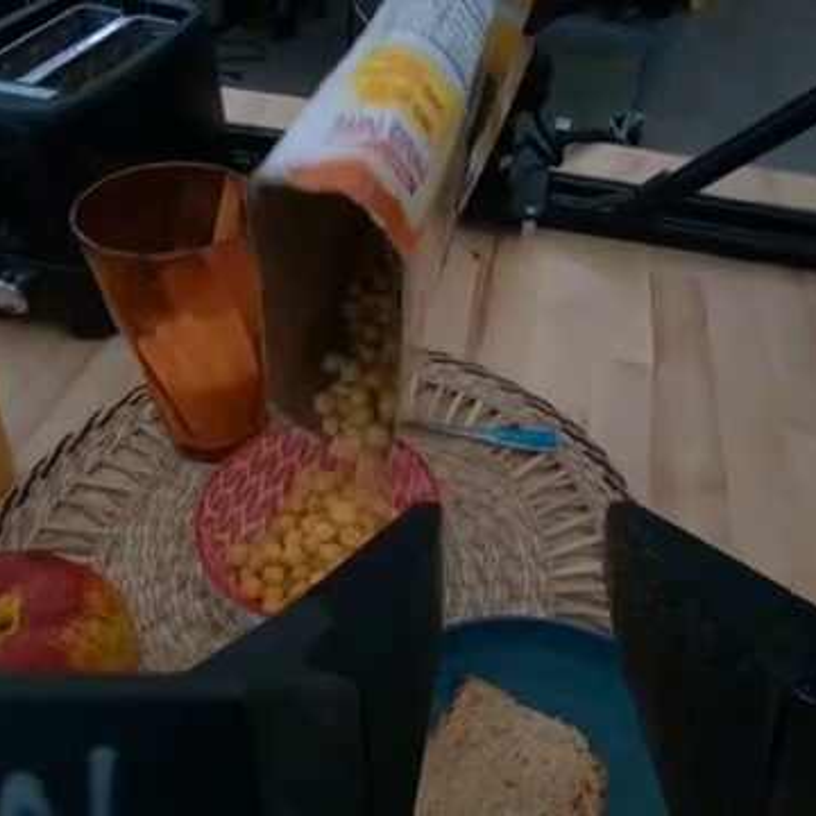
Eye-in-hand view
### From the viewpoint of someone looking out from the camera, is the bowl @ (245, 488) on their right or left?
left

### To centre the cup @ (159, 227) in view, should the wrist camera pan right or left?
left

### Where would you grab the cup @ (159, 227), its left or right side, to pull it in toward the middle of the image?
right

